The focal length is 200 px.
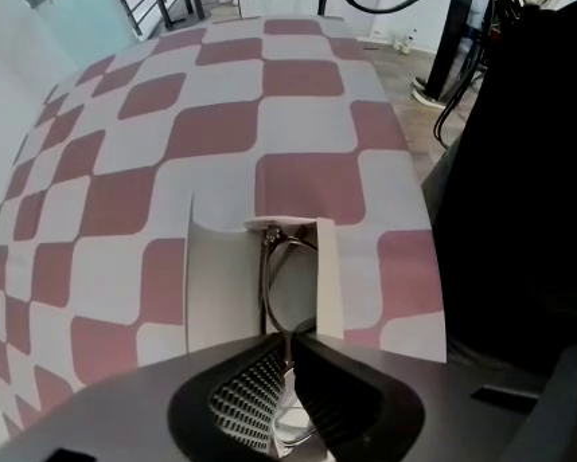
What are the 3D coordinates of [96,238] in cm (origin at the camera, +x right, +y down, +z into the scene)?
(-17.2, 0.6, 14.1)

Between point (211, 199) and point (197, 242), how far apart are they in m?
0.035

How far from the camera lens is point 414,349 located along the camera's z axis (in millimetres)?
122

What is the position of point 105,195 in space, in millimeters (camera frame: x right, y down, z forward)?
(-172, -35, 152)

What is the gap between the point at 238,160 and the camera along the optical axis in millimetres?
160

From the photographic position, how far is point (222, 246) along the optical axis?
14.1 centimetres

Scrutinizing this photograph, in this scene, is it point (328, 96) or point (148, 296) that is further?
point (328, 96)

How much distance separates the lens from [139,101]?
7.29 inches

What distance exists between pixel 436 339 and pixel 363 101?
0.740ft

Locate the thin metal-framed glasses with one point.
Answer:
(265, 282)

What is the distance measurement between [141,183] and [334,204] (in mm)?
166

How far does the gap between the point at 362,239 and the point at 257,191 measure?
8.6 cm

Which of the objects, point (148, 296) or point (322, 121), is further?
point (322, 121)

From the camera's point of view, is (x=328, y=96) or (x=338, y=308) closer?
(x=338, y=308)

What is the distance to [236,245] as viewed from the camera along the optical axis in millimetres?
141

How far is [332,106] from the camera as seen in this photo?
0.584 ft

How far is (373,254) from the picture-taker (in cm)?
14.1

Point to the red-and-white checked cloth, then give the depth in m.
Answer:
(195, 129), 0.170 m

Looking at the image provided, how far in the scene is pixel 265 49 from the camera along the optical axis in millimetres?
208

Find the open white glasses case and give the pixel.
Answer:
[225, 278]
